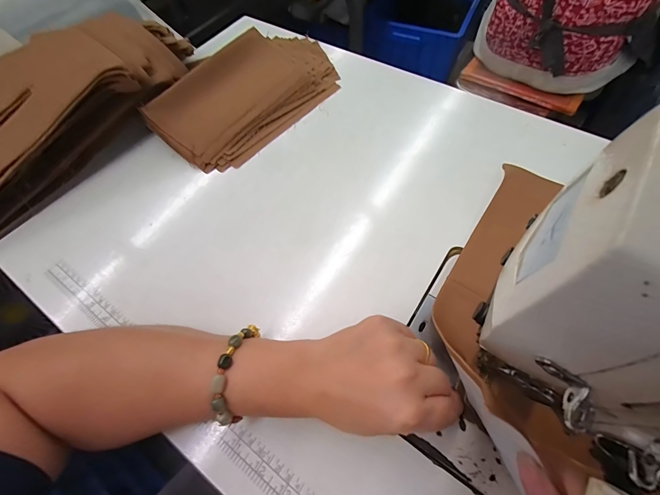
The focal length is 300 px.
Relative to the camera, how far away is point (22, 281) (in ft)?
1.037

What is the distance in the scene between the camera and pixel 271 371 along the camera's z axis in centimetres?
22.3

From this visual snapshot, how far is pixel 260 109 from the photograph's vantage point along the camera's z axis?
41.1 centimetres

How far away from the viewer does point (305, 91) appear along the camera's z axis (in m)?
0.434

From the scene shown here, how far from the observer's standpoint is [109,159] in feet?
1.305

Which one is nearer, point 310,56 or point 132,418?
point 132,418

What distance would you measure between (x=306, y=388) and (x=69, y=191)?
390mm

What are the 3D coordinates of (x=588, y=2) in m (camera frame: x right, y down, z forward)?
(0.556, -0.525, 0.651)

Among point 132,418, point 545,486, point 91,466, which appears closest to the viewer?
point 545,486

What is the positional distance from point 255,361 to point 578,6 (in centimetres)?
96.0

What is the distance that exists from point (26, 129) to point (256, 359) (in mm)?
426

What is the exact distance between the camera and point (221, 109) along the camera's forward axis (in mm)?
392

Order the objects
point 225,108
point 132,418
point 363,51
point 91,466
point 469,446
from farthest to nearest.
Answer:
point 363,51
point 91,466
point 225,108
point 469,446
point 132,418

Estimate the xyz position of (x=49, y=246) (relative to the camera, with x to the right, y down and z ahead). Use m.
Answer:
(-0.309, -0.001, 0.333)

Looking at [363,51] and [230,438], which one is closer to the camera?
[230,438]

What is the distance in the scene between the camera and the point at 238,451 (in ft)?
0.799

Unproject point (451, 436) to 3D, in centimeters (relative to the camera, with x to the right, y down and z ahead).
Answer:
(9.7, 15.1, 24.2)

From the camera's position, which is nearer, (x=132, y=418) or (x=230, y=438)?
(x=132, y=418)

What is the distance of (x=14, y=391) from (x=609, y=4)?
1087 millimetres

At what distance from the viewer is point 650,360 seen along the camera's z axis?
89 mm

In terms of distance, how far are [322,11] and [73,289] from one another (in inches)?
47.38

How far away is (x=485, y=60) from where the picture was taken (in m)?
0.874

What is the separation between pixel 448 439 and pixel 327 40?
129.7 centimetres
